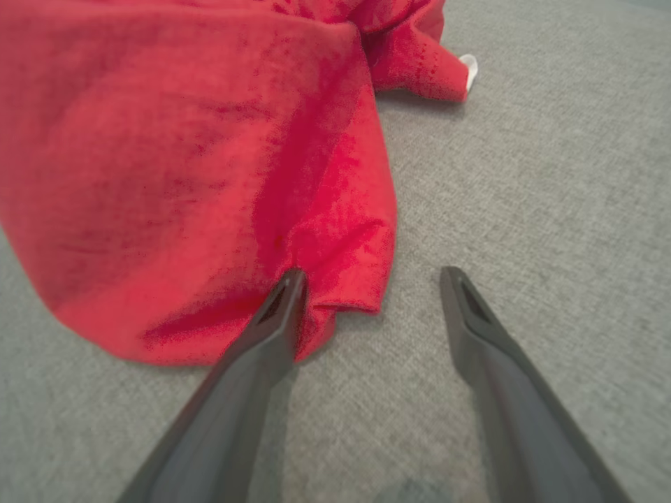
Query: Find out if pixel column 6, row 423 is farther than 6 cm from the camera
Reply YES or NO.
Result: YES
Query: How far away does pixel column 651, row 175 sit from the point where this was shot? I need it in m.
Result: Roughly 0.100 m from the viewpoint.
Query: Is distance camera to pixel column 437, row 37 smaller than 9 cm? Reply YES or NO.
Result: NO
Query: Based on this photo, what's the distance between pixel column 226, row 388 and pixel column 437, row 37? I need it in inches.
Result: ~5.9 in
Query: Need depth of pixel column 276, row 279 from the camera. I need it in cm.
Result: Somewhere near 10.2 cm.
